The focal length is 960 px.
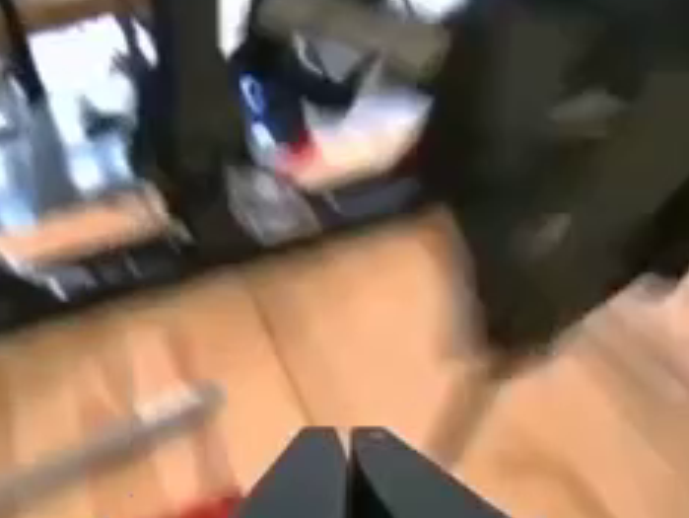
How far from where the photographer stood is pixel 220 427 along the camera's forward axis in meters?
0.604

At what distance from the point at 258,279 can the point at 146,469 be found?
0.213 meters

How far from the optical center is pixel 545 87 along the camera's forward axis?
0.692ft

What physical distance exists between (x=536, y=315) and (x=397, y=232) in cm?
59.9

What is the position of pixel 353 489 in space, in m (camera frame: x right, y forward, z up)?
(0.001, 0.090, -0.022)

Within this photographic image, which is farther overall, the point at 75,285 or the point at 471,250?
the point at 75,285

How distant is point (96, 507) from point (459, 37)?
1.384 ft

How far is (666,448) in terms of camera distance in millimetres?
542

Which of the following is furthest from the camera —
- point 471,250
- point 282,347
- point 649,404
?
point 282,347

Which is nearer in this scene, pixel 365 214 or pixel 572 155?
pixel 572 155

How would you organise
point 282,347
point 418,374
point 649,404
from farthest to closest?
point 282,347 → point 418,374 → point 649,404

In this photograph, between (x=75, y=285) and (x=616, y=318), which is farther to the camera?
(x=75, y=285)

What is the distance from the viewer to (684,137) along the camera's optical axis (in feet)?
0.680

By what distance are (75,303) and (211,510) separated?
0.877 ft

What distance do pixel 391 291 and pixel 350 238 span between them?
0.301ft

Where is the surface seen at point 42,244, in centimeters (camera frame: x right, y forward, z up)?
(-26.3, 82.5, 1.3)

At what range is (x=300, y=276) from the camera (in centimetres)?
74.8

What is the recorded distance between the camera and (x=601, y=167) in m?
0.203

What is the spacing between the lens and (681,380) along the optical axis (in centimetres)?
58.6

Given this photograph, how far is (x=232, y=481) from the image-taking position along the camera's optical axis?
560 mm

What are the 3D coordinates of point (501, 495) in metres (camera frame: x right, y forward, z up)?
(0.084, 0.525, -0.129)

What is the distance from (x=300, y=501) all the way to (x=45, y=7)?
1.756m

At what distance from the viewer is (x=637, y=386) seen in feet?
1.930
